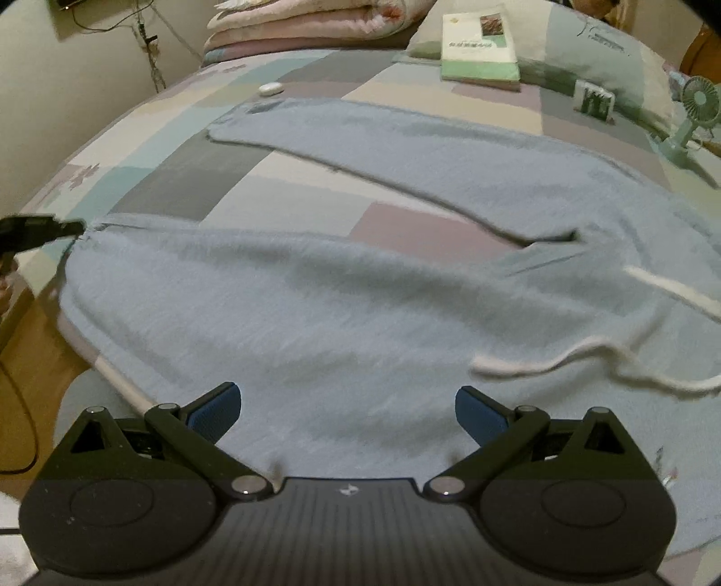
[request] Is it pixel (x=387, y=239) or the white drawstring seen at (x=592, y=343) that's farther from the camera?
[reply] pixel (x=387, y=239)
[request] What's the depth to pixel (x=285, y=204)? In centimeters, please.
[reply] 34.8 cm
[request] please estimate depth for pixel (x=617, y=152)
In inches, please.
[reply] 14.6 in
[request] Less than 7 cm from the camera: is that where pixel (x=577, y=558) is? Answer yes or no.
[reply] yes
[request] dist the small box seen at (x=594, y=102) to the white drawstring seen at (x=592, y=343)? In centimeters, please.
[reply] 55.4 cm
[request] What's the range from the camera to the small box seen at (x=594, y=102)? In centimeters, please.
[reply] 41.7 cm
